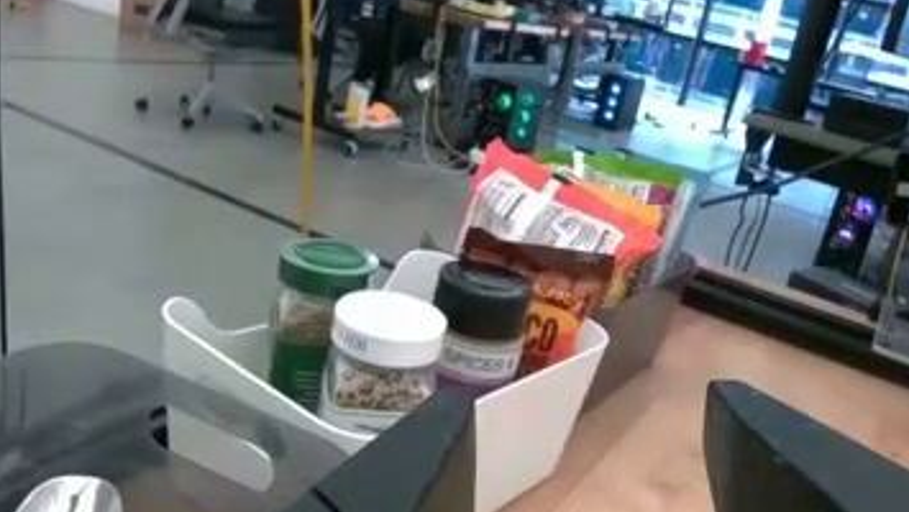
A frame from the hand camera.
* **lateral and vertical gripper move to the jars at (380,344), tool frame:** Left: 5.9 cm; down: 7.9 cm
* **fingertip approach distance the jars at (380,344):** 18.5 cm
